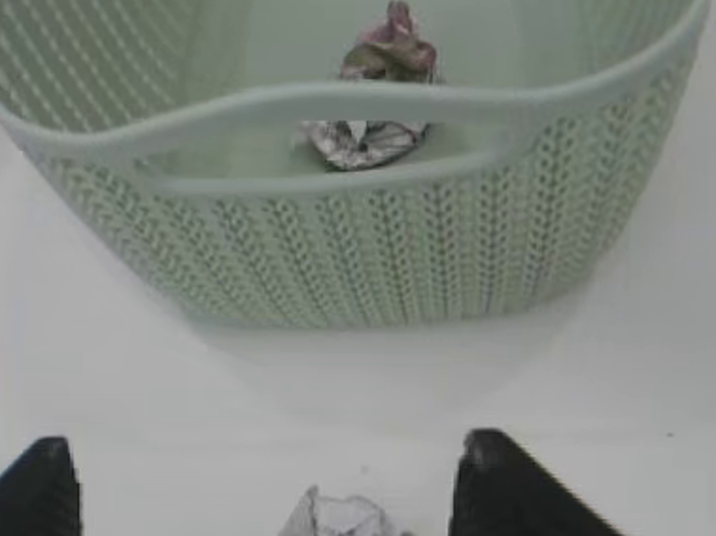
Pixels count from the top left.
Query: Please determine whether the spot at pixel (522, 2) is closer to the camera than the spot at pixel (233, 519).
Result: nope
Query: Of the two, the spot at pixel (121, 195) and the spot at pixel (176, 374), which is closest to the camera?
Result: spot at pixel (121, 195)
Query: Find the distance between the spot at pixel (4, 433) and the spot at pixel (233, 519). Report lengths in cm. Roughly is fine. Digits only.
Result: 7
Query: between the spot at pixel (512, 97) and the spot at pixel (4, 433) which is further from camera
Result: spot at pixel (4, 433)
